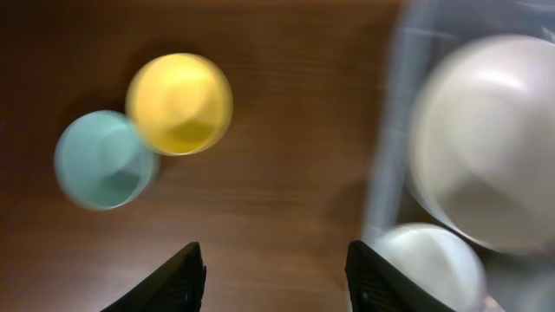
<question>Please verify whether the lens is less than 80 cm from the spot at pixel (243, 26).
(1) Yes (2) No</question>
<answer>(1) Yes</answer>
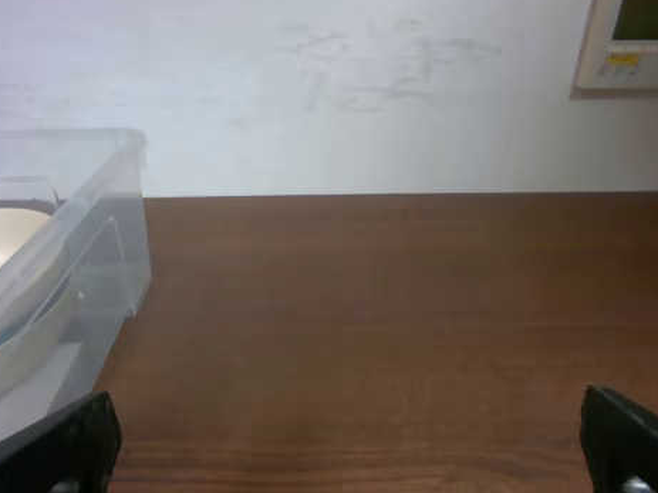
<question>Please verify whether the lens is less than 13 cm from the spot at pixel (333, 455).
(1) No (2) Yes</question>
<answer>(1) No</answer>
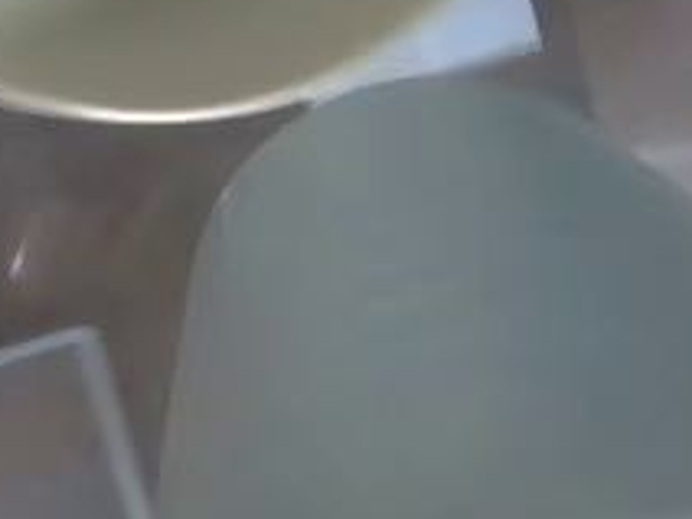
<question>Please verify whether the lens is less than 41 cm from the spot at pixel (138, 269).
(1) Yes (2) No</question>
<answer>(1) Yes</answer>
